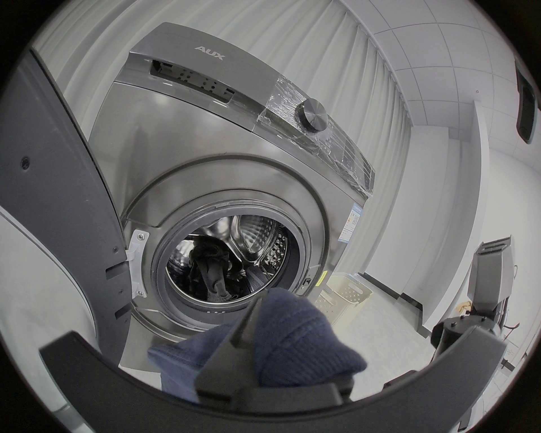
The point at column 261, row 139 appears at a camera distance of 0.199 meters.
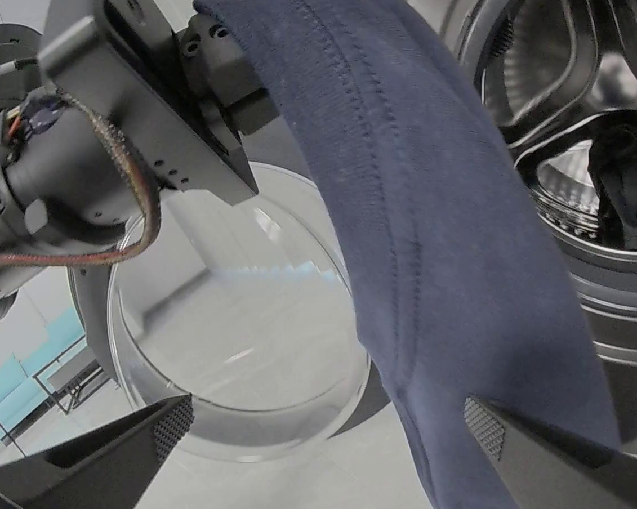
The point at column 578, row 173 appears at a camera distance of 0.389 meters.
